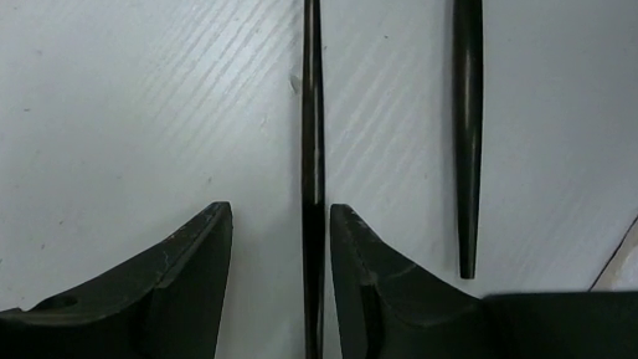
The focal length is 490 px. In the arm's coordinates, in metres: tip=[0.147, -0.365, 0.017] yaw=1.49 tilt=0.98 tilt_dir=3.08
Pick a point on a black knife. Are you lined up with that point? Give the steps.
Black knife: at (468, 42)
Spot straight below the gripper: (288, 213)
Offset right in the picture ≈ 0.058 m
Offset up in the picture ≈ 0.054 m
Picture right, in the arm's axes = (cos(yaw), sin(yaw)) = (cos(1.49), sin(1.49)) = (0.081, 0.997)
Picture up, in the arm's axes = (-sin(yaw), cos(yaw)) = (-0.997, 0.081)
Move = offset right * picture right + offset up * picture up = 0.058 * (0.081, 0.997) + 0.054 * (-0.997, 0.081) = (-0.049, 0.062) m
Goal = tip + move = (0.147, -0.365) + (-0.049, 0.062) = (0.098, -0.303) m
Distance to move = sqrt((-0.049)^2 + 0.062^2) = 0.079 m
Lined up (within 0.02 m)? 0.079 >= 0.02, so no
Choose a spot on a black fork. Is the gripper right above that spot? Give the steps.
Black fork: at (312, 80)
Spot straight below the gripper: (288, 213)
Offset right in the picture ≈ 0.008 m
Offset up in the picture ≈ 0.042 m
Picture right, in the arm's axes = (cos(yaw), sin(yaw)) = (cos(1.49), sin(1.49)) = (0.081, 0.997)
Picture up, in the arm's axes = (-sin(yaw), cos(yaw)) = (-0.997, 0.081)
Move = offset right * picture right + offset up * picture up = 0.008 * (0.081, 0.997) + 0.042 * (-0.997, 0.081) = (-0.041, 0.011) m
Goal = tip + move = (0.147, -0.365) + (-0.041, 0.011) = (0.106, -0.354) m
Distance to move = sqrt((-0.041)^2 + 0.011^2) = 0.042 m
Lined up (within 0.02 m)? 0.042 >= 0.02, so no
